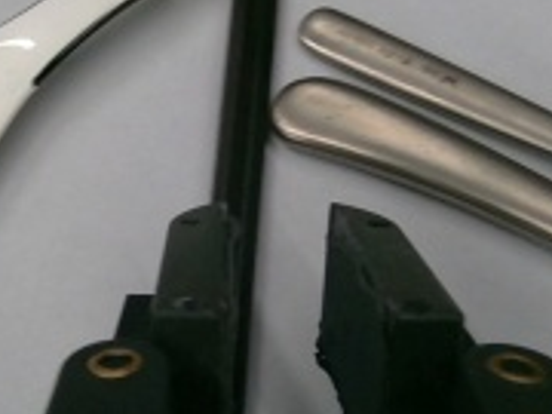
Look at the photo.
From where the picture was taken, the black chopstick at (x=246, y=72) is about 0.151 meters away.
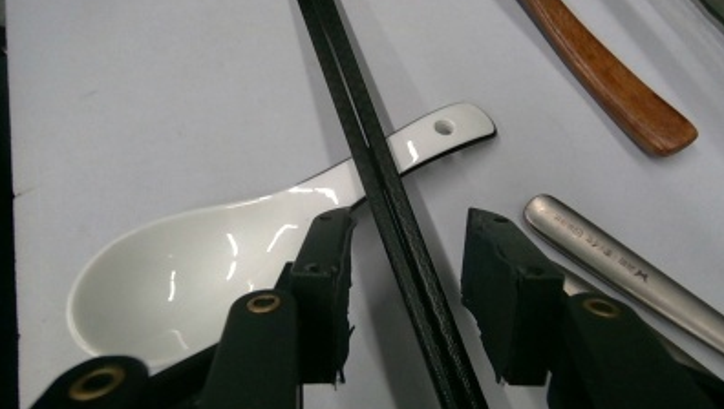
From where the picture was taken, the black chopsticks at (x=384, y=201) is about 0.103 meters away.
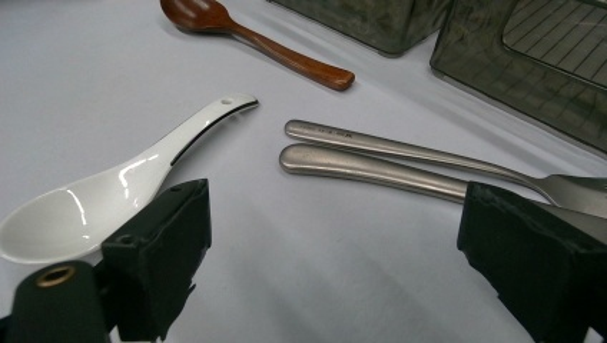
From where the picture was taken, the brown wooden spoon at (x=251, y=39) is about 0.224 meters away.
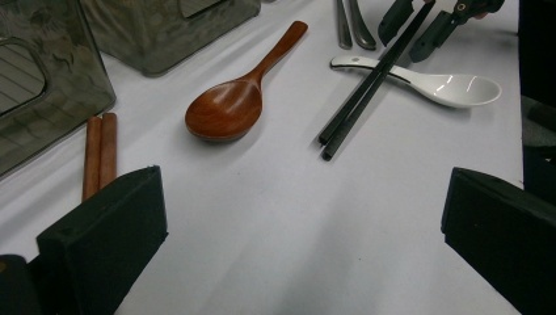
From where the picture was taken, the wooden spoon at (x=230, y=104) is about 0.183 meters away.
